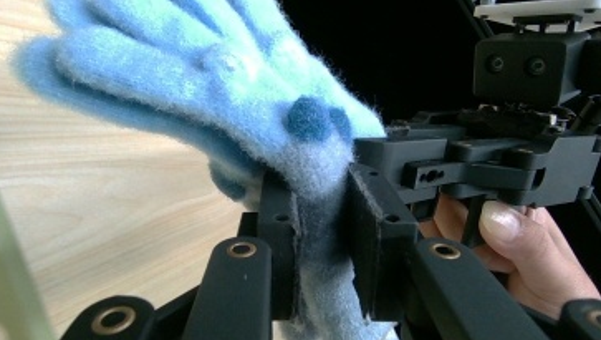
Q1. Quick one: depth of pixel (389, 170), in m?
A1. 0.120 metres from the camera.

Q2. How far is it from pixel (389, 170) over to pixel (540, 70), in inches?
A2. My estimate is 4.4 inches.

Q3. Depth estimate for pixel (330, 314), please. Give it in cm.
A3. Approximately 8.7 centimetres.

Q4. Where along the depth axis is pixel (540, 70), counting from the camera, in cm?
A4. Looks like 17.4 centimetres.

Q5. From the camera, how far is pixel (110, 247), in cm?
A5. Close to 20.6 centimetres.

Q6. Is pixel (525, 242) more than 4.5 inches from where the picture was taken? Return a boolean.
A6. true

